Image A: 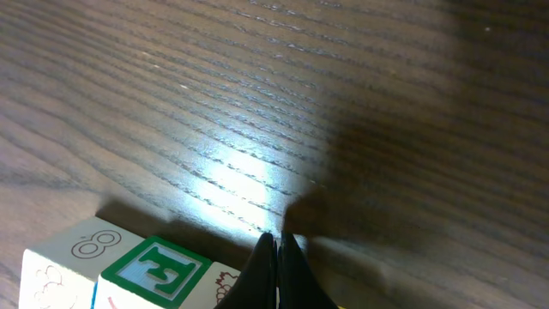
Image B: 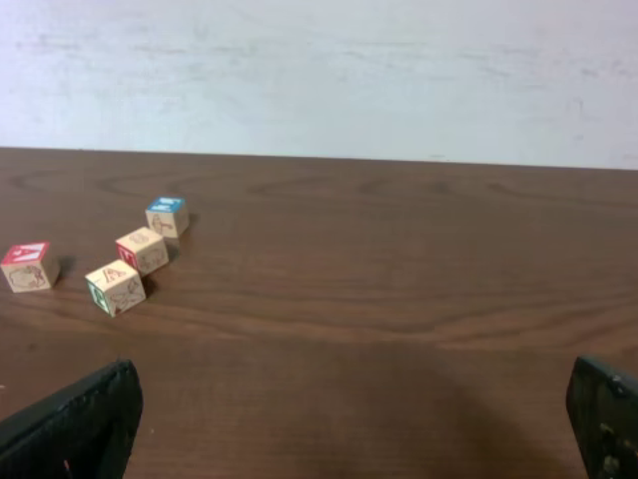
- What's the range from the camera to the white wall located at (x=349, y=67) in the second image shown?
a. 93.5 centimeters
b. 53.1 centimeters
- b
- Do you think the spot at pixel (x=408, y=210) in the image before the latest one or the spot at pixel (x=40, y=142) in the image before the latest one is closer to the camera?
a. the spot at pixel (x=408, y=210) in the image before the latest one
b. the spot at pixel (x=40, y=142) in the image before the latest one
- a
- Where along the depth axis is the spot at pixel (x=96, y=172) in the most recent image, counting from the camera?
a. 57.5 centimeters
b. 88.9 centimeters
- a
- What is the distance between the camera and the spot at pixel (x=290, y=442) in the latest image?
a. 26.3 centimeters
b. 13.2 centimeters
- a
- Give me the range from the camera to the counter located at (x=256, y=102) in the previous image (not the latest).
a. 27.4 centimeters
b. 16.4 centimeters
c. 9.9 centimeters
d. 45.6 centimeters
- c
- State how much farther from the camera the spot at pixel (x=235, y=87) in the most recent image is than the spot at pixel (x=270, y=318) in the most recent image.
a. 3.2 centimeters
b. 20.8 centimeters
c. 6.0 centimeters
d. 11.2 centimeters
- b
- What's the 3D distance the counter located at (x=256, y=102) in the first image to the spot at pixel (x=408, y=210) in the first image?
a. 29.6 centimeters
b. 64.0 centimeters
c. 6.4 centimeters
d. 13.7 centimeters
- c
